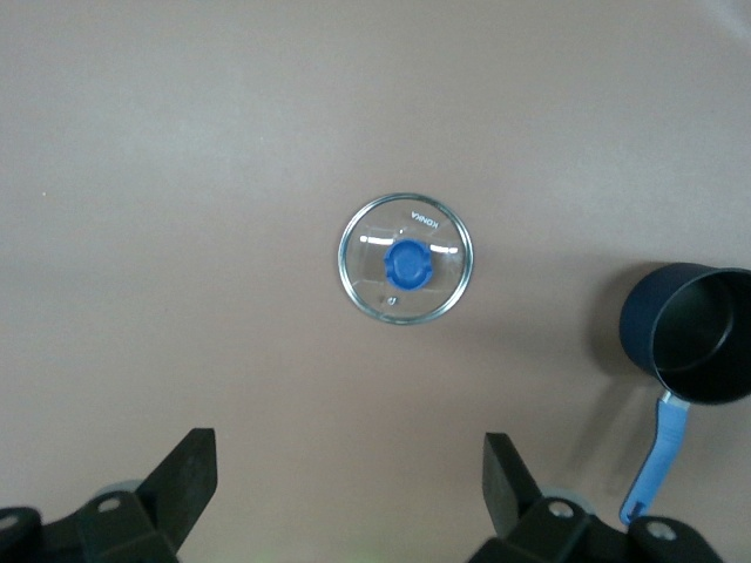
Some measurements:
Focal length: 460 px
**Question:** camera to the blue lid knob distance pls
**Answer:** 53.4 centimeters

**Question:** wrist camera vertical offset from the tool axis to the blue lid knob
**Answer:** 6.4 centimeters up

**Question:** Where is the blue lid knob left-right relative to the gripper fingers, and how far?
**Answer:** 4.3 centimeters to the right

